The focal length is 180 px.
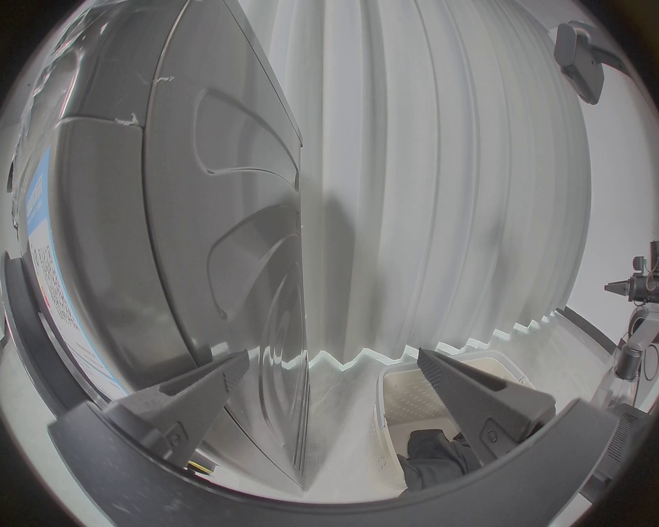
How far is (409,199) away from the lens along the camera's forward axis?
1.784 feet

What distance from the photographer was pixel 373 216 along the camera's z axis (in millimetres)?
562

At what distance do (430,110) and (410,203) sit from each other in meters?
0.322

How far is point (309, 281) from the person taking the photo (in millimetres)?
606

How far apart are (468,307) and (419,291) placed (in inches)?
13.09

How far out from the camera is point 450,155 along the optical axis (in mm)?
505

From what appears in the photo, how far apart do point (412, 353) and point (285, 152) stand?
0.953 metres

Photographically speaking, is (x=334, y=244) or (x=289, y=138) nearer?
(x=289, y=138)

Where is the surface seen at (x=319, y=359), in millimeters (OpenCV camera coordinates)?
(-43, 445, 760)

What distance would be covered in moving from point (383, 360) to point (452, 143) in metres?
0.951

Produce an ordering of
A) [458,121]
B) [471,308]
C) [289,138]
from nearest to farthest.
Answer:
[289,138] < [458,121] < [471,308]

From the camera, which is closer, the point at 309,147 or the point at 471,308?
the point at 309,147

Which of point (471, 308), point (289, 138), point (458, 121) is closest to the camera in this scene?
point (289, 138)

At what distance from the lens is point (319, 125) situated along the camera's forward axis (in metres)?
0.481

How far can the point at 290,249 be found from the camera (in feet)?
0.918

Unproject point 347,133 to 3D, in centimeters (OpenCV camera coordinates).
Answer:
(5.6, -38.9, 46.1)

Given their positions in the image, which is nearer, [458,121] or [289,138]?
[289,138]

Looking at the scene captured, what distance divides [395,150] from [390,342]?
763 mm

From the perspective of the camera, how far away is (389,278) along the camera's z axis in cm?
66.1

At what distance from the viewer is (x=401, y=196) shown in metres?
0.558

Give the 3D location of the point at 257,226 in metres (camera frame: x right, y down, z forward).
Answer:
(-0.062, -0.032, 0.148)

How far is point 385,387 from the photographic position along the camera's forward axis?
0.372m

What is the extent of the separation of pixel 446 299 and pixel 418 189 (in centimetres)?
45.0
